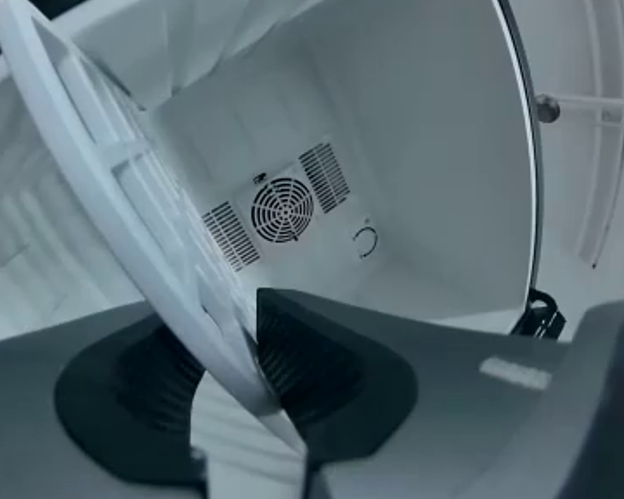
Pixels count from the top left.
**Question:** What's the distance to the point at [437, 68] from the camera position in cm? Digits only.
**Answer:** 17.3

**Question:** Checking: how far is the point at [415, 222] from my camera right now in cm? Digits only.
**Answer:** 32.7

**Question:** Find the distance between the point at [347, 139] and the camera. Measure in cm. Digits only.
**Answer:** 30.5

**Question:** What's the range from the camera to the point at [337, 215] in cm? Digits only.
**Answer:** 34.6

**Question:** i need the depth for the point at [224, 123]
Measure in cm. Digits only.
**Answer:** 22.9

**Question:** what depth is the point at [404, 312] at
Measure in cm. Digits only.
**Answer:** 34.3

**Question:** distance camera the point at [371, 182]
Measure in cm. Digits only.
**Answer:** 33.6

